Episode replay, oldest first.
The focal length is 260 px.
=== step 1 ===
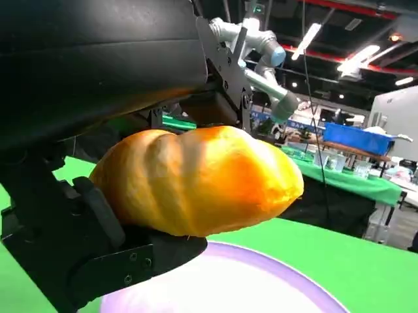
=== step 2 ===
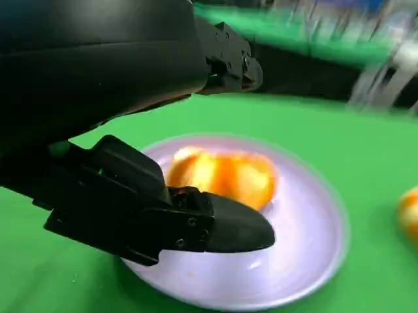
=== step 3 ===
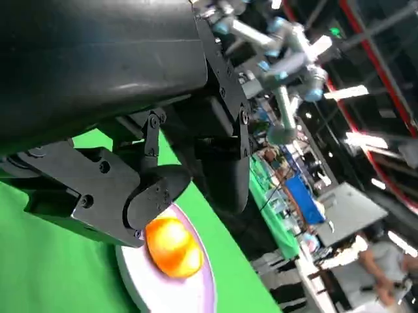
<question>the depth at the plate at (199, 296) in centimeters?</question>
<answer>Close to 35.4 cm.</answer>
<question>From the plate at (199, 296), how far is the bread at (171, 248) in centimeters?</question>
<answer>Somewhere around 9.7 cm.</answer>
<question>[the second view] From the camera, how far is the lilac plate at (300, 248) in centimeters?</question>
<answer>About 20.6 cm from the camera.</answer>
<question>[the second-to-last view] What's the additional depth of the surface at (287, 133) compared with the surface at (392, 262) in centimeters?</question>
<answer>Estimated 19.9 cm.</answer>
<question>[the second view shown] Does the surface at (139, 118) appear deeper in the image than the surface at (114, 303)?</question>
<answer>yes</answer>
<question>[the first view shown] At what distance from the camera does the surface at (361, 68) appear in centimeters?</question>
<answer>It's roughly 516.0 cm from the lens.</answer>
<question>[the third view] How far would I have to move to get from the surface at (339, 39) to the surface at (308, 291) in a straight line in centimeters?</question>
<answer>474.3 cm or so.</answer>
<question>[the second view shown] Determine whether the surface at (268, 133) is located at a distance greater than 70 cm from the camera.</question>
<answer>no</answer>
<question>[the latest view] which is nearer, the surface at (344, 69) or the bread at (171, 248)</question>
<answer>It's the bread at (171, 248).</answer>
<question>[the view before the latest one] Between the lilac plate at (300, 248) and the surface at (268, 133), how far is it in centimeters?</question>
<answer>Roughly 22.6 cm.</answer>
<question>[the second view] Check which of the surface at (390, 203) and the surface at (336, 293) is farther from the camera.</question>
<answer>The surface at (390, 203).</answer>
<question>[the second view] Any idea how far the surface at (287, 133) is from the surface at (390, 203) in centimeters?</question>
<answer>Roughly 17.5 cm.</answer>
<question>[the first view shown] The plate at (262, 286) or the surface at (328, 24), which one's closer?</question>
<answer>The plate at (262, 286) is closer.</answer>
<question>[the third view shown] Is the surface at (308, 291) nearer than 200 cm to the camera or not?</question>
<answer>yes</answer>
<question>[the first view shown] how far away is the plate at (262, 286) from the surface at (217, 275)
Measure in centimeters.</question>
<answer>Just about 4.4 cm.</answer>
